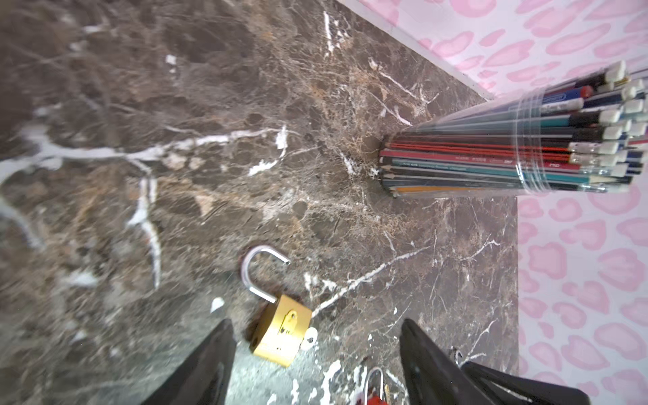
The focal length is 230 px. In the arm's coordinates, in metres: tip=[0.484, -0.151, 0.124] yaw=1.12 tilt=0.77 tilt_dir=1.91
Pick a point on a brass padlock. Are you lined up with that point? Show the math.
Brass padlock: at (284, 322)
Going straight down, the gripper lands at: (234, 274)
Gap right in the image: about 0.038 m
Gap up in the image: about -0.040 m
Image right, in the arm's axes = (cos(yaw), sin(yaw)) = (cos(1.12), sin(1.12)) = (0.436, 0.900)
Image up, in the arm's axes = (-sin(yaw), cos(yaw)) = (-0.900, 0.436)
Move = gap right * image right + gap up * image up = 0.038 * (0.436, 0.900) + (-0.040) * (-0.900, 0.436) = (0.053, 0.017) m
New position = tip + move = (0.484, -0.151) + (0.053, 0.017) = (0.537, -0.134) m
Length of the move = sqrt(0.053^2 + 0.017^2) = 0.056 m
Lined up (within 0.02 m)? 0.056 >= 0.02, so no
